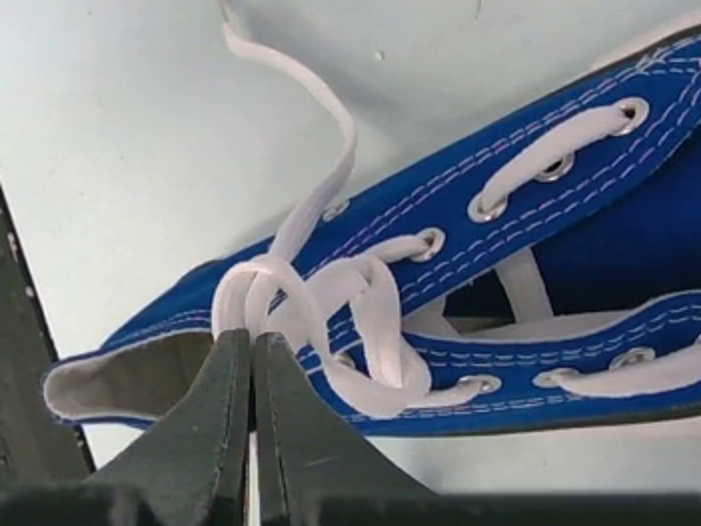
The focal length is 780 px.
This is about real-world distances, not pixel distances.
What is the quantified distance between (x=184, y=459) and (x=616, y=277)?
11.7 cm

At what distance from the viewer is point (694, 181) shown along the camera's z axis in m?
0.16

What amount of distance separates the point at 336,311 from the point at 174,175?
0.15m

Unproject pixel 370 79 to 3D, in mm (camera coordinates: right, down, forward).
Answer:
(6, -58, 250)

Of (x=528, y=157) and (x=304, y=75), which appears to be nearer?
(x=528, y=157)

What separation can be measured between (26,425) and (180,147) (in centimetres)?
17.9

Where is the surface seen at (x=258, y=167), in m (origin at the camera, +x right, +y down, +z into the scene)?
(-0.034, -0.035, 0.281)

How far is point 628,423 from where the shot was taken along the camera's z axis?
19.3cm

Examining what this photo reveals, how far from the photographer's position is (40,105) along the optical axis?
35.1 cm

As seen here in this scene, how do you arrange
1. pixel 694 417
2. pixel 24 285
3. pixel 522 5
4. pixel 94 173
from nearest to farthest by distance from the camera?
pixel 694 417 → pixel 522 5 → pixel 94 173 → pixel 24 285

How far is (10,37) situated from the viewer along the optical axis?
0.36 m

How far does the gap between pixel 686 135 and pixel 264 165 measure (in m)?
0.15

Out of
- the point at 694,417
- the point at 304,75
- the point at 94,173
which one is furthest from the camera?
the point at 94,173

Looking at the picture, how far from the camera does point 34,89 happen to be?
0.35 meters

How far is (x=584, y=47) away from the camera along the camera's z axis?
213 mm

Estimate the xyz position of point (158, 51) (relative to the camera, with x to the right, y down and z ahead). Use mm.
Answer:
(-76, -84, 303)

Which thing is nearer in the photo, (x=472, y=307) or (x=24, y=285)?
(x=472, y=307)

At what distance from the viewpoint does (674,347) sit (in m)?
0.17

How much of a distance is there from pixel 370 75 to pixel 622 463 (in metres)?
0.14

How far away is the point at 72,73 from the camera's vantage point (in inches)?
13.23

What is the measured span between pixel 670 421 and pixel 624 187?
6.0cm

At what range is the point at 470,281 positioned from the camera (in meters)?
0.17

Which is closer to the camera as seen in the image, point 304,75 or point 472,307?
point 472,307
